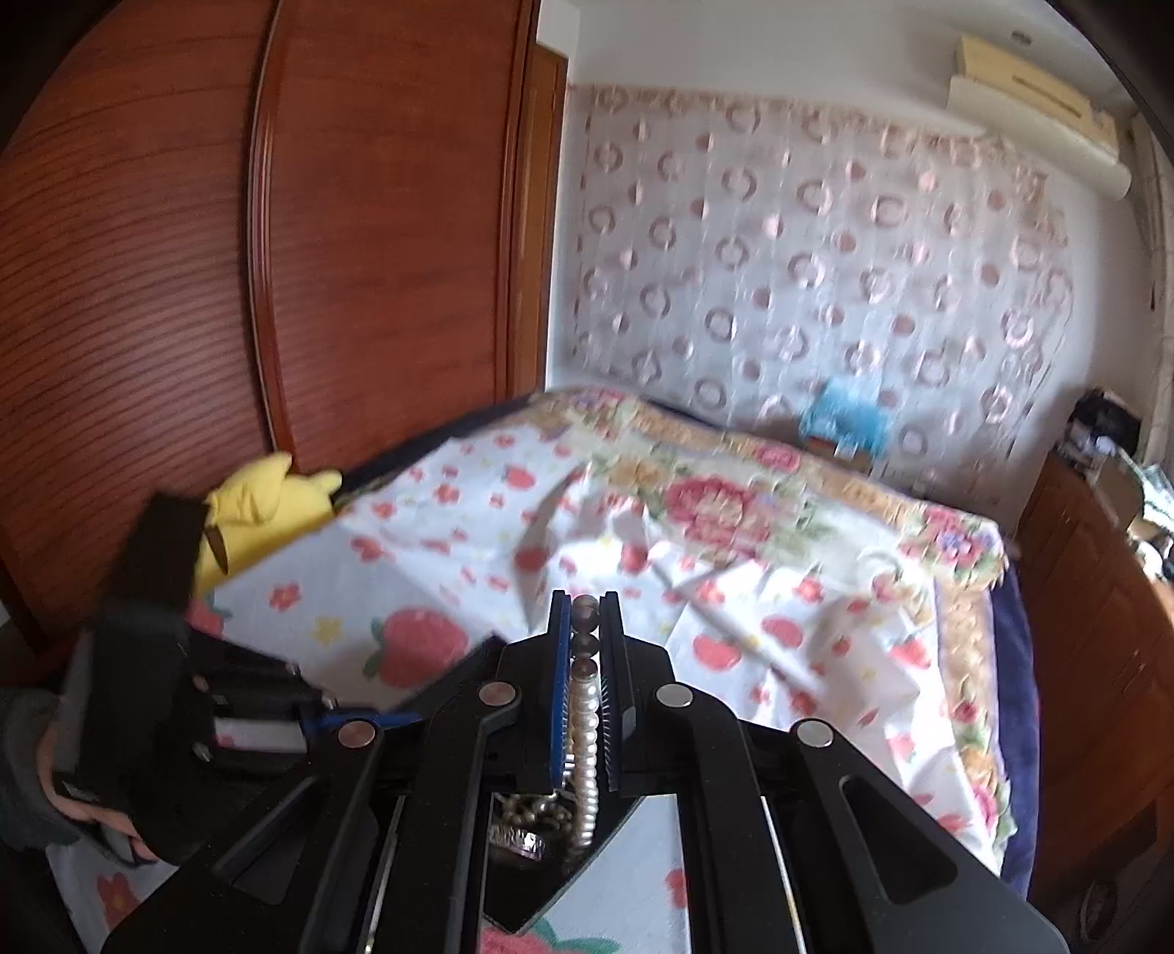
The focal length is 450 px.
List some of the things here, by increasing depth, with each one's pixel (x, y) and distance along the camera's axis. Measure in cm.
- silver bracelet: [511, 844], 15.4 cm
- yellow plush toy: [261, 508], 52.3 cm
- wooden cabinet: [381, 214], 76.3 cm
- patterned curtain: [728, 260], 165.3 cm

